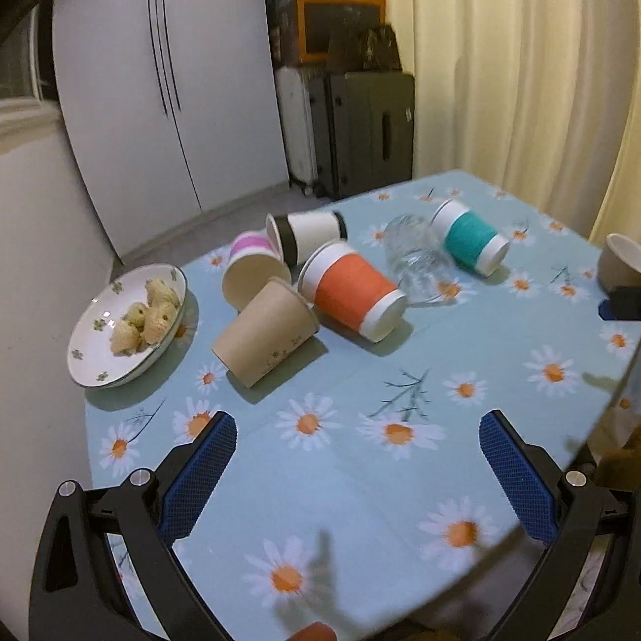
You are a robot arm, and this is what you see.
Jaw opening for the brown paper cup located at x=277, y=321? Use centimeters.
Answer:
Around 5.7 centimeters.
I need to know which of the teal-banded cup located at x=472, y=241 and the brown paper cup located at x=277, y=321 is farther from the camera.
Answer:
The teal-banded cup.
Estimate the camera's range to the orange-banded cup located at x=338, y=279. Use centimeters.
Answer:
Around 28.1 centimeters.
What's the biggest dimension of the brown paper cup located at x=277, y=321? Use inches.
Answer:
Around 3.5 inches.
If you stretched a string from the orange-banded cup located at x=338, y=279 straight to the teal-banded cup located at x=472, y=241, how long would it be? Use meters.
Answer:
Around 0.175 meters.
